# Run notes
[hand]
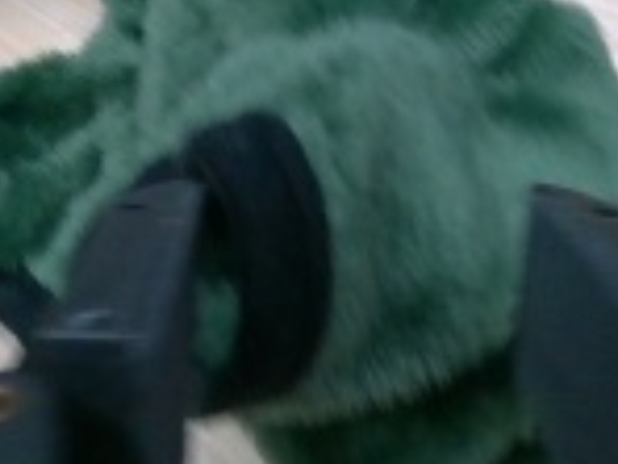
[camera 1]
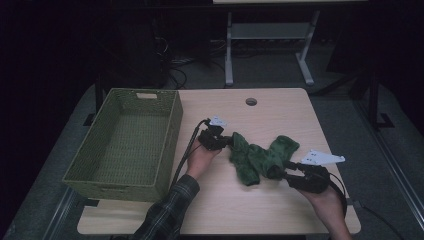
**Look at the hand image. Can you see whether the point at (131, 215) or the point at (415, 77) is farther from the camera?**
point at (415, 77)

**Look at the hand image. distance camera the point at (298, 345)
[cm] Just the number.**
11.2

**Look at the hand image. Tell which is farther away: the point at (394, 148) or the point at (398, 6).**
point at (398, 6)

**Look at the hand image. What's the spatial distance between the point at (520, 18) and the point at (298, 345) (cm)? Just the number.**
9.9

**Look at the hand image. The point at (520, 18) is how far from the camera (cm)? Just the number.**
18.1

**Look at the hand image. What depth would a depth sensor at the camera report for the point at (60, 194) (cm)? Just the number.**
18.4

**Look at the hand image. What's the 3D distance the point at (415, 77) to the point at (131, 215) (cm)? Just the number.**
6.2

